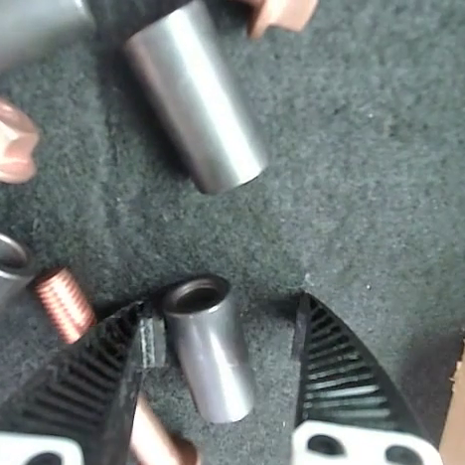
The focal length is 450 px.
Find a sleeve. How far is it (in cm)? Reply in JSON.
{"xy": [210, 349], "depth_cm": 12.5}
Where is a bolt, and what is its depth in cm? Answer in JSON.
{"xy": [63, 303], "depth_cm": 11.8}
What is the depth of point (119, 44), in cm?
10.5
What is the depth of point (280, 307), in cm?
14.0
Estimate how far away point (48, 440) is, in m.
0.07
